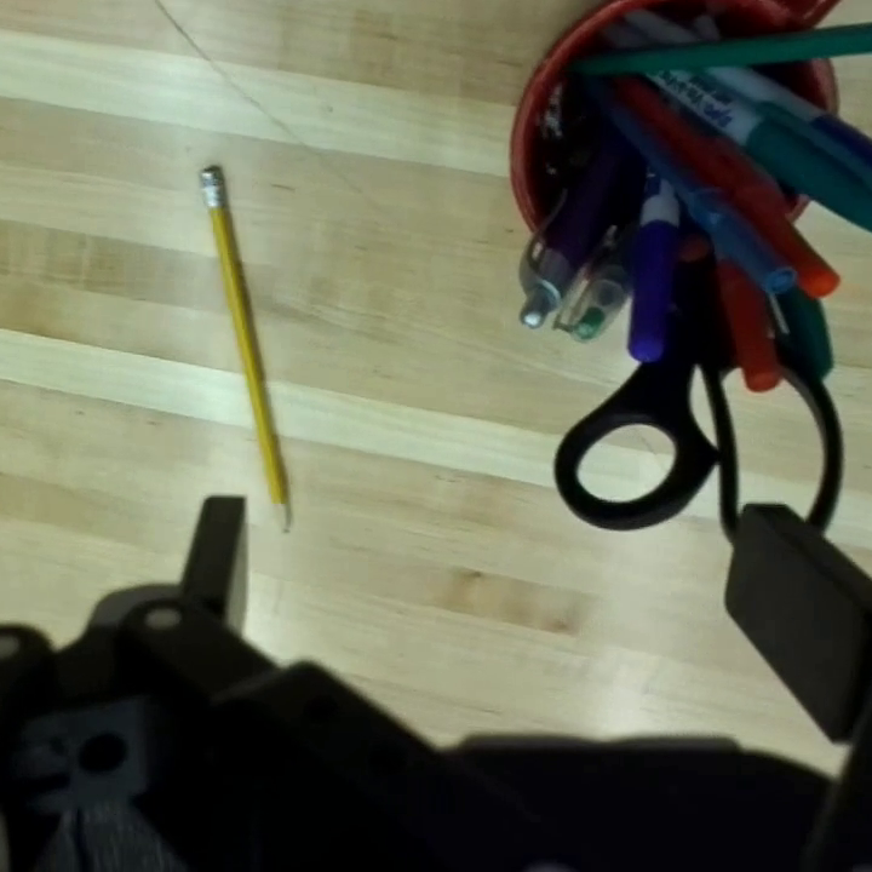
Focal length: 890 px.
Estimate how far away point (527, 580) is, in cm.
43.9
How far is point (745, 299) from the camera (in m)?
0.240
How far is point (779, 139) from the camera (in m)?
0.245
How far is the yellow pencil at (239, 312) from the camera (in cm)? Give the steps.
True size ~ 17.8 cm
Edges: (209, 165), (285, 530)
Apparent size = sqrt((285 - 209)**2 + (530 - 165)**2) = 373 px
Depth = focal length * true size / apparent size = 890 * 17.8 / 373 = 42.5 cm
